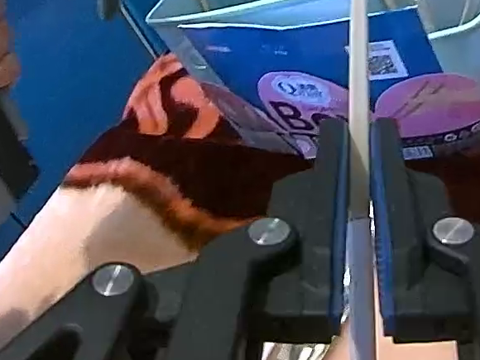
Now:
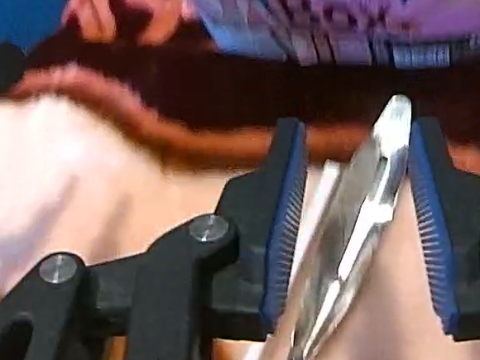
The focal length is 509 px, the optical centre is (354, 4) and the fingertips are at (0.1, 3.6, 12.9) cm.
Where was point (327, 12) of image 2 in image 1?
[314, 118]
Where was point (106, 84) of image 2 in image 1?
[151, 176]
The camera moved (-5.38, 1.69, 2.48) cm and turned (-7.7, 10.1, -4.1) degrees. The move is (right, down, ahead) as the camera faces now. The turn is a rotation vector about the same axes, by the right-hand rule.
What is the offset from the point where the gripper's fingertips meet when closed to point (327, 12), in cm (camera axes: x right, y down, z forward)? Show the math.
In image 1: (314, 118)
Lens distortion: small
Without the rotation = (314, 118) rotated by (7.7, -10.1, 4.1) degrees = (217, 44)
Disparity in x = 217 - 327 = -110 px
Pixels from centre = 217 - 354 = -137 px
Depth = (focal length × move right - pixels from centre × move ahead) / disparity = (509 × (-5.38) - (-137) × 2.48) / (-110) = (-2738.42 - (-339.76)) / (-110) = -2398.66 / (-110) = 21.8 cm
Right of the camera = (x - centre x) × depth / focal length = (327 - 354) × 21.8 / 509 = -1.2 cm
Down from the camera = (y - centre y) × depth / focal length = (12 - 4) × 21.8 / 509 = 0.3 cm
Offset = (right, down, depth) - fingertips = (-1.2, 0.3, 21.8) - (0.1, 3.6, 12.9) = (-1.3, -3.3, 8.9) cm
Would the fingertips close on that exact spot? no
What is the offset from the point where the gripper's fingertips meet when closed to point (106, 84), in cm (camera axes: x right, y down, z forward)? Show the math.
In image 1: (151, 176)
Lens distortion: significant, but it mostly cancels in the depth
Without the rotation = (151, 176) rotated by (7.7, -10.1, 4.1) degrees = (37, 96)
Disparity in x = 37 - 106 = -69 px
Pixels from centre = 37 - 354 = -317 px
Depth = (focal length × move right - pixels from centre × move ahead) / disparity = (509 × (-5.38) - (-317) × 2.48) / (-69) = (-2738.42 - (-786.16)) / (-69) = -1952.26 / (-69) = 28.3 cm
Right of the camera ≈ -15.2 cm
Down from the camera ≈ 4.9 cm
Offset = (right, down, depth) - fingertips = (-15.2, 4.9, 28.3) - (0.1, 3.6, 12.9) = (-15.3, 1.3, 15.4) cm
Would the fingertips close on that exact spot? no
